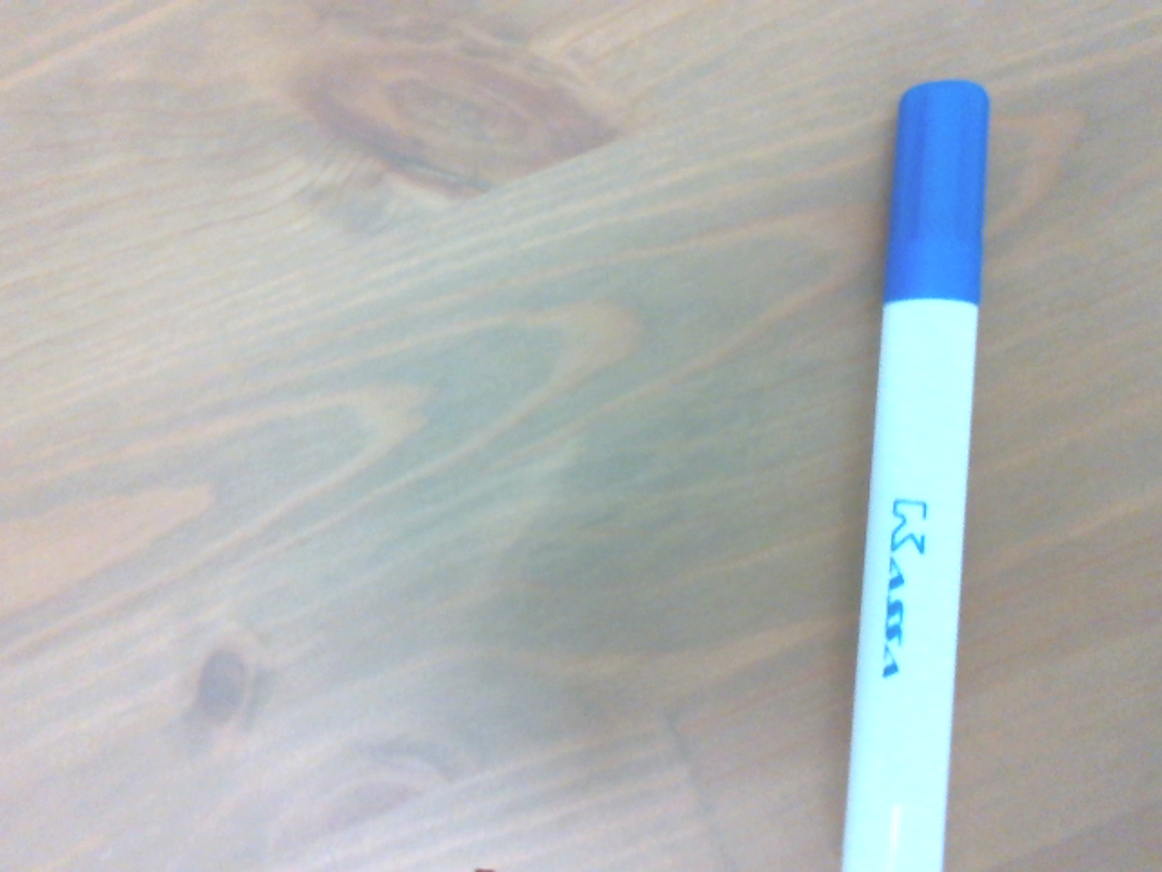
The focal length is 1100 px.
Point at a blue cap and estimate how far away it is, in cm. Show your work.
Location: (941, 137)
Edges: (932, 299), (943, 83)
Apparent size = sqrt((943 - 932)**2 + (299 - 83)**2) = 216 px
True size ~ 3.5 cm
Distance from the camera = focal length * true size / apparent size = 1100 * 3.5 / 216 = 17.8 cm
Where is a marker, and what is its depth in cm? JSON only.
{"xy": [910, 613], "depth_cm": 17.2}
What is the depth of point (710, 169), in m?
0.192
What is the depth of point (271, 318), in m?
0.192
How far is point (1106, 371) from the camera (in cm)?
18.8
